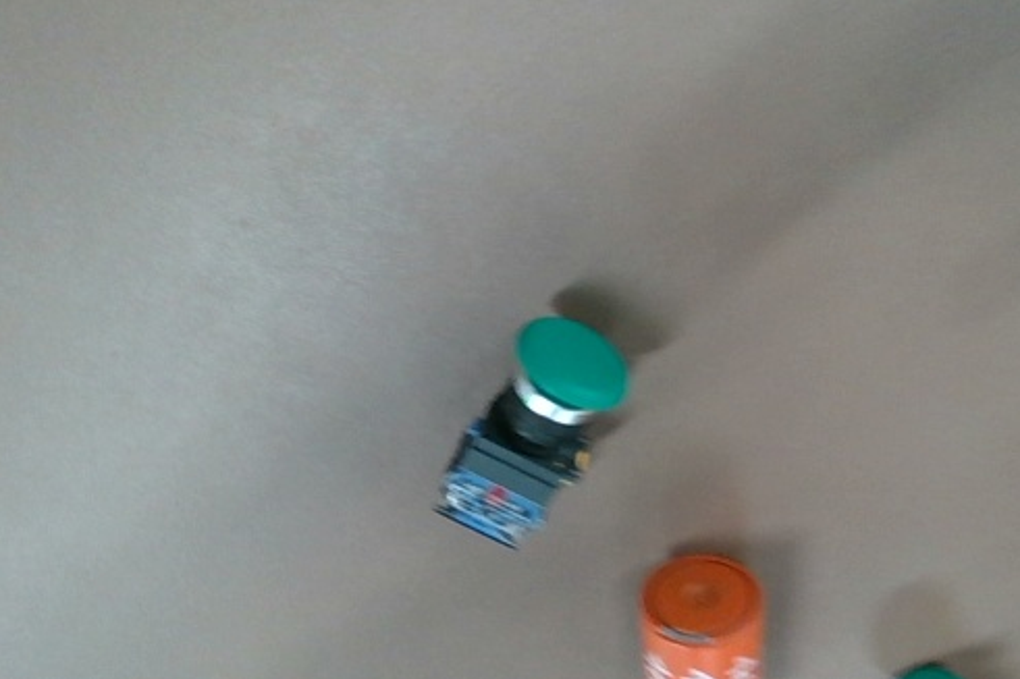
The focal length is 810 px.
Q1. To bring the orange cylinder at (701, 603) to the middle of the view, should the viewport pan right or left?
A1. right

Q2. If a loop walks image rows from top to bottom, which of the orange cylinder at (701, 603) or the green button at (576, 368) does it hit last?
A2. the orange cylinder

